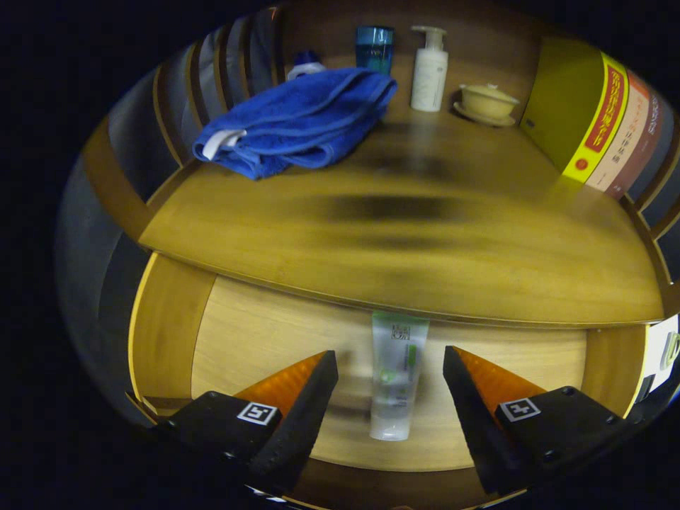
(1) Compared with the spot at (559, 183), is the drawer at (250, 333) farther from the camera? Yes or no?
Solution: Yes
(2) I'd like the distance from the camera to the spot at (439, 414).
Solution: 15.8 cm
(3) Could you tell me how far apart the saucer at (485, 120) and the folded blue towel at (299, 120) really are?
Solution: 23.7 cm
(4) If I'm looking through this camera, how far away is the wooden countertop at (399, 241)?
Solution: 12.6 cm
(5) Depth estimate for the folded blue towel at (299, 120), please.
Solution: 14.4 cm
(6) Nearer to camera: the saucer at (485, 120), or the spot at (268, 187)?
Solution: The spot at (268, 187)
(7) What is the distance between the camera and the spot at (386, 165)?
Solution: 17.0 cm
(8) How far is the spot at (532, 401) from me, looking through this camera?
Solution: 4.5 cm
